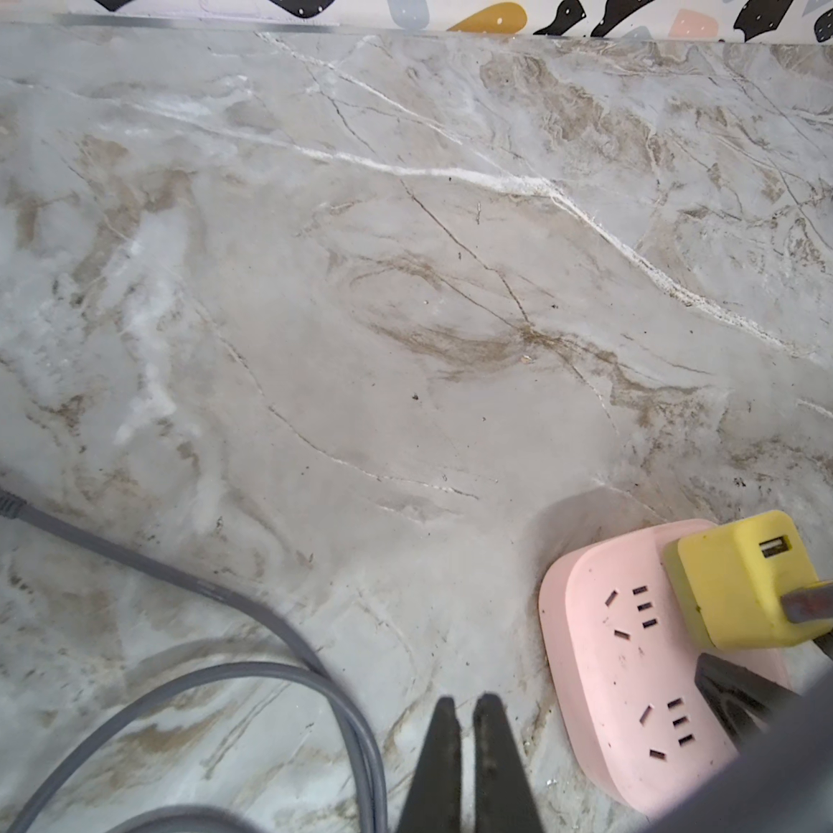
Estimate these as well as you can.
Q: Planning a pinch grasp on the yellow charger at (741, 563): how wide is it?
A: 0.048 meters.
Q: Measure how far the pink power strip at (646, 733) and the yellow charger at (741, 563) are from each other.
A: 0.072 meters.
